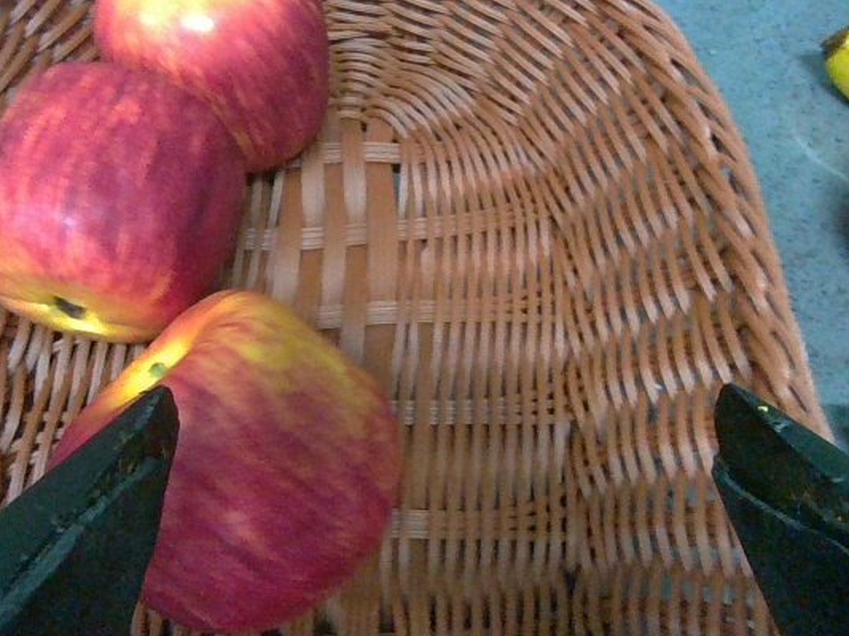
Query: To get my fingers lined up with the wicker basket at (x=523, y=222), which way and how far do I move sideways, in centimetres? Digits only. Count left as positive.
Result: -4.3
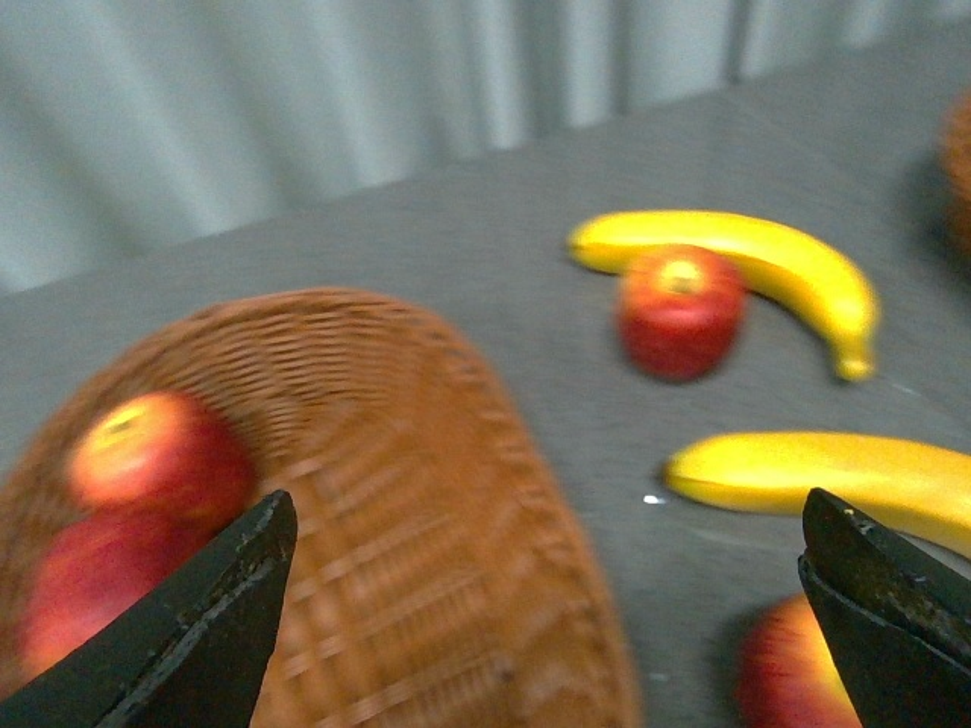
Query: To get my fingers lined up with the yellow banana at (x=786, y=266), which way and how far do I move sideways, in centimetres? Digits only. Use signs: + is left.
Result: -16.8
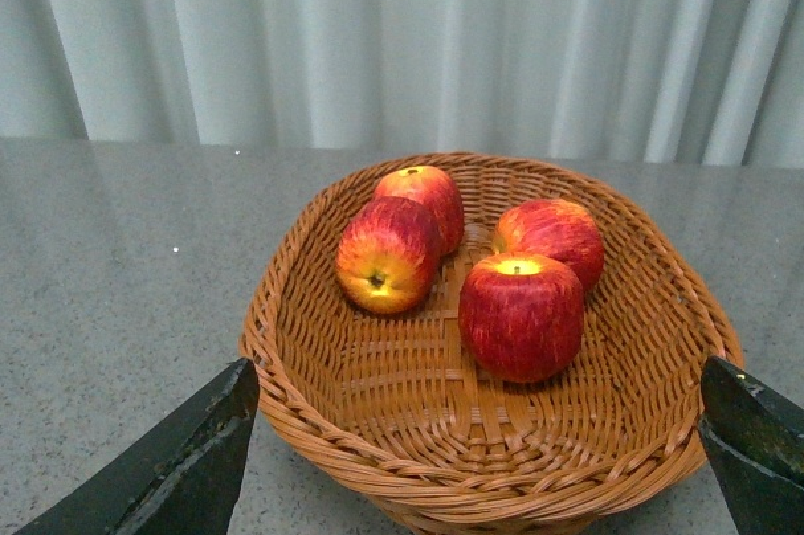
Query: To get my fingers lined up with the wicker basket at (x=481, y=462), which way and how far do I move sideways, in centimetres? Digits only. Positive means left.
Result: -1.8
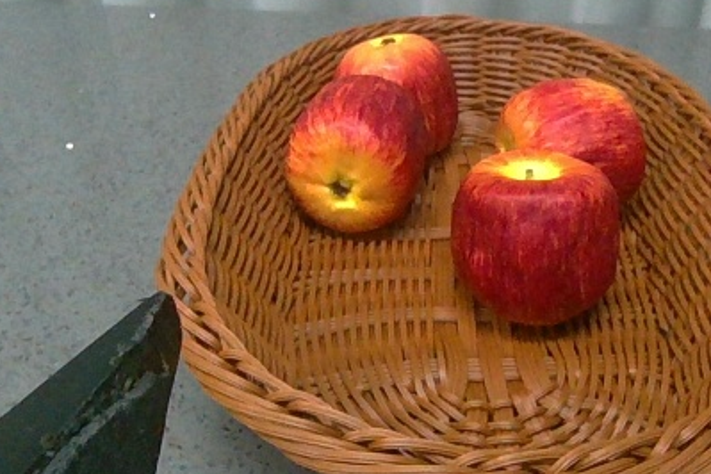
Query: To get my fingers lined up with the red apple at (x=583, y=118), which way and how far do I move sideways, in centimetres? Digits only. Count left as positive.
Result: -7.4
